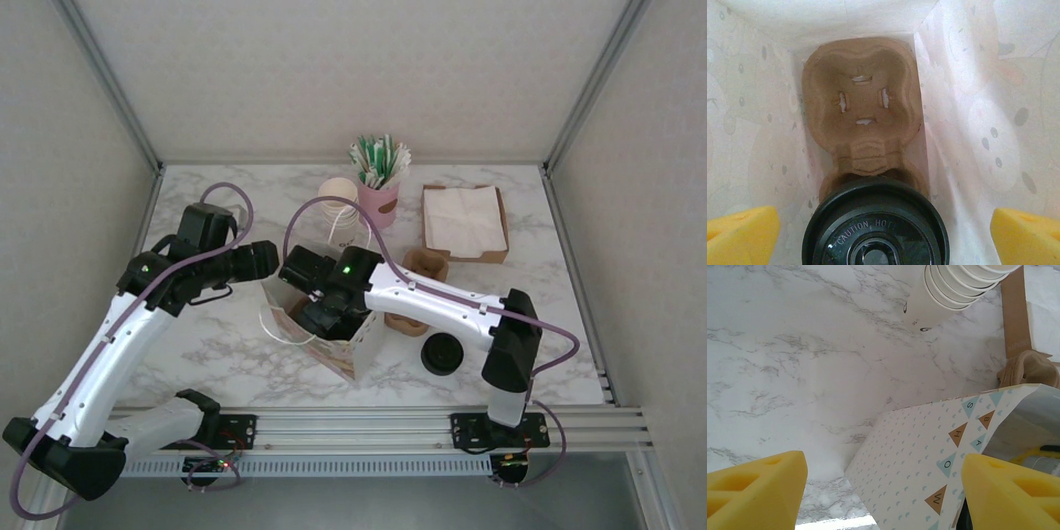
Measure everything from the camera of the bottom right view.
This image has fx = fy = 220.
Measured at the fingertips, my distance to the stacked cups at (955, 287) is 24.4 centimetres.
